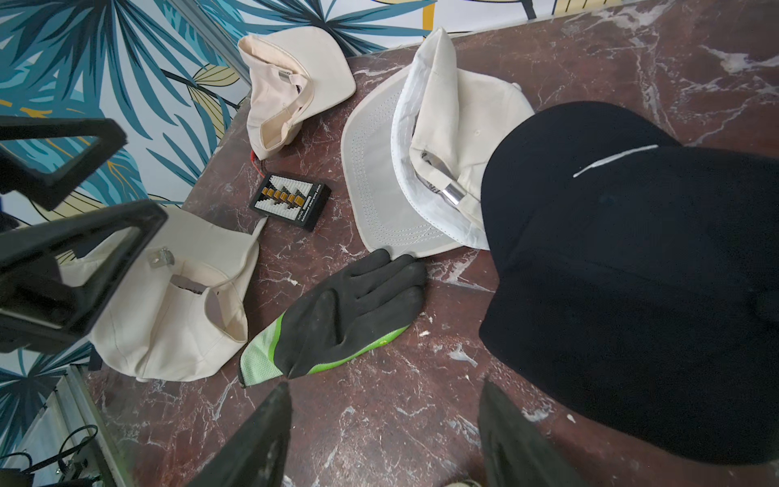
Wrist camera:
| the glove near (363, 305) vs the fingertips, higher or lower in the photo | higher |
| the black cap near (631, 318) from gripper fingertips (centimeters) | 11.7 |
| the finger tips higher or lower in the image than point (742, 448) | higher |
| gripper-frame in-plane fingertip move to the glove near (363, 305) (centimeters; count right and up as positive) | [-2.2, -9.9] |
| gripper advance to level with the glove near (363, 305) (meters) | 0.168 |
